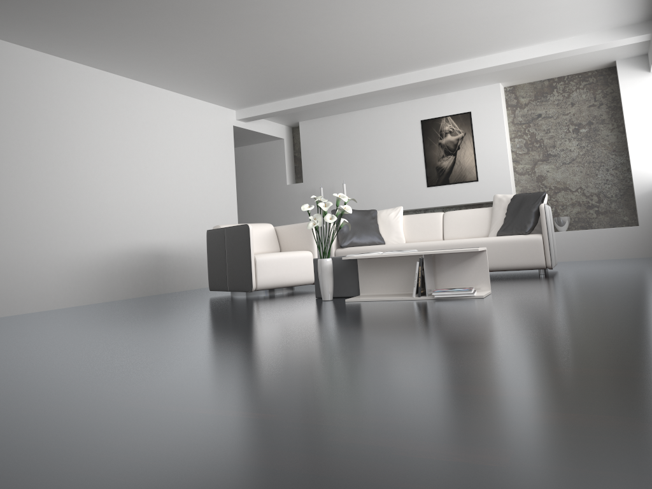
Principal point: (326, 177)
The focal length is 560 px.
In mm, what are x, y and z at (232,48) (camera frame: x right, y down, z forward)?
(-961, -1330, 5775)

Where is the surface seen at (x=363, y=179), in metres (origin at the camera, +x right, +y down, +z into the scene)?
(0.58, 0.03, 8.68)

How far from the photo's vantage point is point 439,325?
102 inches

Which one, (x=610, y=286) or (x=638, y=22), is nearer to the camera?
(x=610, y=286)

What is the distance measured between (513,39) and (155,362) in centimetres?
528

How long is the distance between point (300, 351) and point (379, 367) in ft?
1.52

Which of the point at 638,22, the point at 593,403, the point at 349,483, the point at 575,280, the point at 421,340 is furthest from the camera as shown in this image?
the point at 638,22

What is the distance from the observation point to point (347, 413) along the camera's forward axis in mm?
1309

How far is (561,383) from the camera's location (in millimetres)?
1434

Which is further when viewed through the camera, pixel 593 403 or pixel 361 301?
pixel 361 301

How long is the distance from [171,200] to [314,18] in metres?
3.01

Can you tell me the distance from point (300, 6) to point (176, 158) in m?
2.97

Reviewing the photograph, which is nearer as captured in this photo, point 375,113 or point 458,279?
point 458,279

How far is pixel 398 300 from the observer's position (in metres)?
3.81

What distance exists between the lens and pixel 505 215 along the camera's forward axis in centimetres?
578

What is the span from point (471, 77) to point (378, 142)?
180 cm

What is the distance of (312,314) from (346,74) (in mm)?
4156

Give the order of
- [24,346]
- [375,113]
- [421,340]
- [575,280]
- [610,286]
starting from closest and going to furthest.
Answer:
1. [421,340]
2. [24,346]
3. [610,286]
4. [575,280]
5. [375,113]

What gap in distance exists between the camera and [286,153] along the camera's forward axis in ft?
30.9

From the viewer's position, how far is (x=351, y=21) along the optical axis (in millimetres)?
5313

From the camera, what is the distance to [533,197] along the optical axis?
214 inches

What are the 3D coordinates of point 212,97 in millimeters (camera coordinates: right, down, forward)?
(-1519, -1071, 7492)

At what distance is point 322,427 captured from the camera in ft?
4.00
